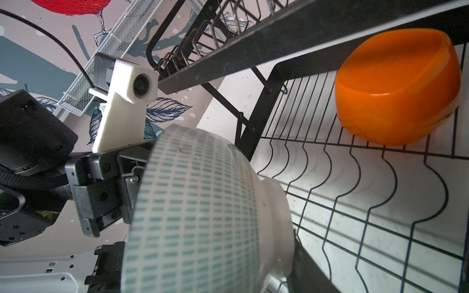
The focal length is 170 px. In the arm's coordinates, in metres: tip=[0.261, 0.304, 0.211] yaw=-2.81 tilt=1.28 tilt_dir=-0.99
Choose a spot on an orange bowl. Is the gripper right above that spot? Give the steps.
Orange bowl: at (398, 79)
Going straight down, the gripper lands at: (325, 268)
Gap right in the image ≈ 0.142 m
Gap up in the image ≈ 0.126 m
Image right, in the arm's axes = (cos(yaw), sin(yaw)) = (cos(-2.81), sin(-2.81)) = (-0.946, -0.326)
Image up, in the arm's axes = (-sin(yaw), cos(yaw)) = (0.326, -0.946)
Move = gap right × image right + gap up × image up = 0.142 × (-0.946, -0.326) + 0.126 × (0.326, -0.946) = (-0.093, -0.165) m
Target = tip + move = (0.261, 0.304) + (-0.093, -0.165) = (0.168, 0.139) m
Distance to move = √((-0.093)² + (-0.165)²) = 0.189 m
Lined up (within 0.02 m)? 0.189 ≥ 0.02, so no
